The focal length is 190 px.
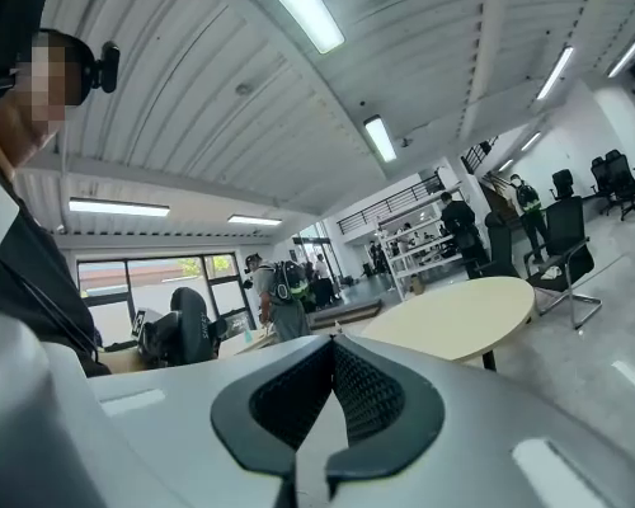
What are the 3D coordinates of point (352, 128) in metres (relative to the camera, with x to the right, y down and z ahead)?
(0.413, -1.531, 2.048)

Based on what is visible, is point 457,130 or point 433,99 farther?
point 457,130

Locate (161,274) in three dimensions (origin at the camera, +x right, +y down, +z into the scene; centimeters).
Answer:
(-324.4, 47.5, 344.4)

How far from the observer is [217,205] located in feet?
10.371

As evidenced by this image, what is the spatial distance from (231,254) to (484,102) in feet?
21.218

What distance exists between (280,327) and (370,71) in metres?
2.944

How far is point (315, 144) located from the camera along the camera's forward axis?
246.9 cm

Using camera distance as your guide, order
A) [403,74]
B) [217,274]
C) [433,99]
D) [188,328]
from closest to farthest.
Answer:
[188,328], [403,74], [433,99], [217,274]

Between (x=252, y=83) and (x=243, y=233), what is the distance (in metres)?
4.073

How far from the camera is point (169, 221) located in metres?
2.980

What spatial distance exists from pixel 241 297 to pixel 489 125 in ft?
23.919

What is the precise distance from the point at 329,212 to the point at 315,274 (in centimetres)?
208.5

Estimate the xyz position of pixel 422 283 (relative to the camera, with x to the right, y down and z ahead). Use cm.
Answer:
(211.9, 63.2, 357.0)

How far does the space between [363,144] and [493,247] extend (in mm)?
2151

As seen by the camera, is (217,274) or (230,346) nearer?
(230,346)

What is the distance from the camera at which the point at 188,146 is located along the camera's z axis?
1.717 meters

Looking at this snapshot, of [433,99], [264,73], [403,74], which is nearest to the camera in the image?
[264,73]

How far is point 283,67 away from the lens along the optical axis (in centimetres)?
123.3

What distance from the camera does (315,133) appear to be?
2.261 metres

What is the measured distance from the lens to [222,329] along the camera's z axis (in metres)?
0.323

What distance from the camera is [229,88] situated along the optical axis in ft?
4.149

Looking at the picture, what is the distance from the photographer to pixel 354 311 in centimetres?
445.8

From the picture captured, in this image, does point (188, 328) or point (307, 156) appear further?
point (307, 156)
